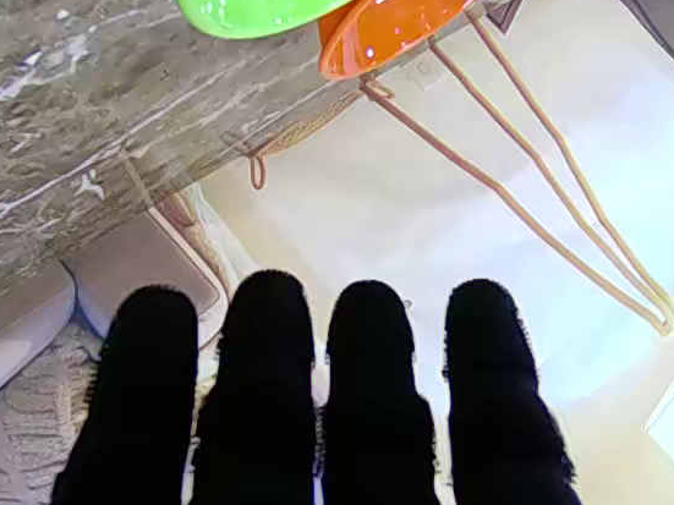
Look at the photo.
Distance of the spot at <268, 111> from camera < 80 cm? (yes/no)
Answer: Yes
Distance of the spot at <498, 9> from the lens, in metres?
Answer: Around 0.744 m
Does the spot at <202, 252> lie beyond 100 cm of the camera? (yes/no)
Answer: No
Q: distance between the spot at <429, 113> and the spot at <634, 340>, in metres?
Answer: Around 0.312 m
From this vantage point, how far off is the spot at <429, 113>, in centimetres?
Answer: Around 70.3 cm
